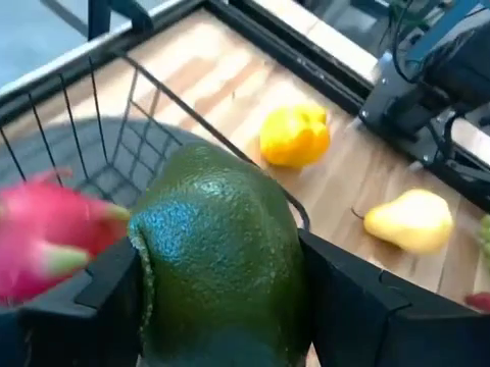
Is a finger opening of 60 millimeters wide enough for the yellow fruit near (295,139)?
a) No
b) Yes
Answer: a
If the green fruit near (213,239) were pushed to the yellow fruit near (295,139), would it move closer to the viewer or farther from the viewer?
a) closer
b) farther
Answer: b
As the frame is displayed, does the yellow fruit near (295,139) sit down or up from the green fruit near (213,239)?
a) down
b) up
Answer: b
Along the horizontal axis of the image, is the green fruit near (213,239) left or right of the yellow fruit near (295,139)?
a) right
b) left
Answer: b
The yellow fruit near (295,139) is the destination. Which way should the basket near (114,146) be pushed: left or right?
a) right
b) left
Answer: a
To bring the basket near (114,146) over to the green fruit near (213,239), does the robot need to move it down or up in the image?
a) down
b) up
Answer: a
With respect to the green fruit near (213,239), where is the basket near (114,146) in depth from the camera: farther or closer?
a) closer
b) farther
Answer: b
